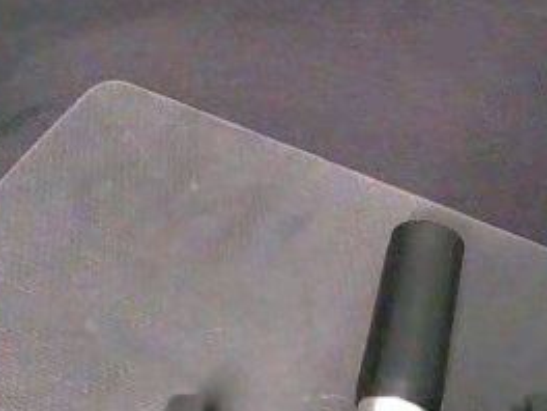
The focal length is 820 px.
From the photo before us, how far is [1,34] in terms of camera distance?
0.889 feet

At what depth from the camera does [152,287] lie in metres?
0.21

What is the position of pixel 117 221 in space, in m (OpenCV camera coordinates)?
(-0.042, 0.004, 0.225)

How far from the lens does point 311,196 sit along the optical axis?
226mm

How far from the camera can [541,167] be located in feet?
0.75

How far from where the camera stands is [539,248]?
21.3 cm

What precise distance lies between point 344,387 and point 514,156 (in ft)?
0.28

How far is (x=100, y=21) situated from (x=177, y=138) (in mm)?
59

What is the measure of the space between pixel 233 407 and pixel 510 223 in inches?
3.47

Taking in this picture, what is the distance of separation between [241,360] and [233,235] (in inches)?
1.40

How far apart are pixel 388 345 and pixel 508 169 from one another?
0.241 feet

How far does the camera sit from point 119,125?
24.4cm

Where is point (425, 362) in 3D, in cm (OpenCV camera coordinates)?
(3.4, 3.4, 18.1)

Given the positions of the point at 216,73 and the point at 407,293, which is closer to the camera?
the point at 407,293

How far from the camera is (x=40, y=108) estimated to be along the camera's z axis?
0.25 m

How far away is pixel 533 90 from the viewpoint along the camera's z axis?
0.24 m

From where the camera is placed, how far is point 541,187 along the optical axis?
22.4cm

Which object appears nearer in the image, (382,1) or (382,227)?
(382,227)

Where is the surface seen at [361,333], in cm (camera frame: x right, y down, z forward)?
(2.2, 3.1, 20.3)
